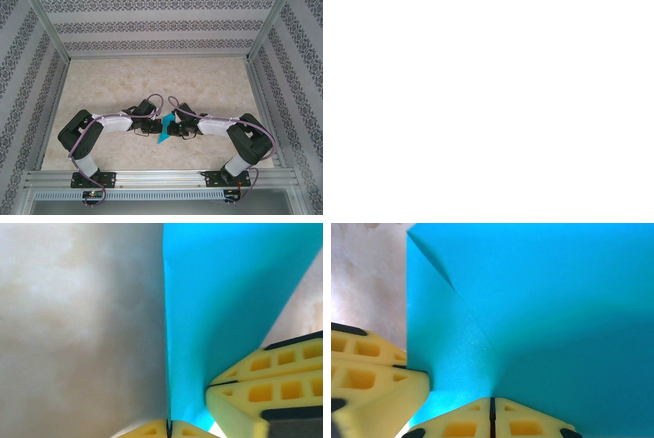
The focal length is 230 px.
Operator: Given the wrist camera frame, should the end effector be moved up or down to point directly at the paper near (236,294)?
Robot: Up.
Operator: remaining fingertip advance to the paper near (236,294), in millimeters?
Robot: Roughly 53 millimetres.
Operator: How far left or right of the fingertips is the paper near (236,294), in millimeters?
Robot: Right: 35 millimetres.
